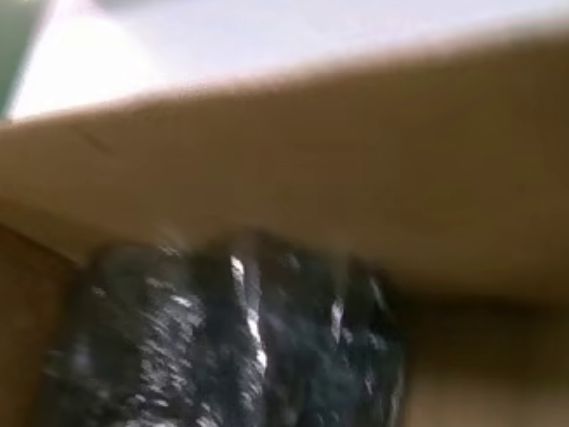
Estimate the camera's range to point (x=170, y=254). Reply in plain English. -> About 30.3 centimeters.
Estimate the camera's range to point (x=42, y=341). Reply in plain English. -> About 31.7 centimeters.
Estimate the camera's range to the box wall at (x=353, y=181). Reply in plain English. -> About 20.4 centimeters.
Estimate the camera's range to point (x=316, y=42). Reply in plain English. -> About 39.4 centimeters.
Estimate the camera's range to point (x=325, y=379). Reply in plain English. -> About 27.2 centimeters.
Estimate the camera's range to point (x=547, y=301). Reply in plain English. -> About 26.8 centimeters.
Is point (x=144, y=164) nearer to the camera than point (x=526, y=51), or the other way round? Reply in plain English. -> Point (x=526, y=51) is closer.
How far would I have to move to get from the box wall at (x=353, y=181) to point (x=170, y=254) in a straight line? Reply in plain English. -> Roughly 12.4 centimeters.
